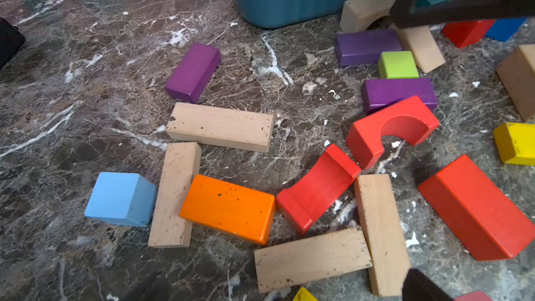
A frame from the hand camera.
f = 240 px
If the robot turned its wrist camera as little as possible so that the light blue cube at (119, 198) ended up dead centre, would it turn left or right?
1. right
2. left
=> 2.
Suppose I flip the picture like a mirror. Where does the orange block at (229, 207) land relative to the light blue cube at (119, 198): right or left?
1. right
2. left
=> 2.
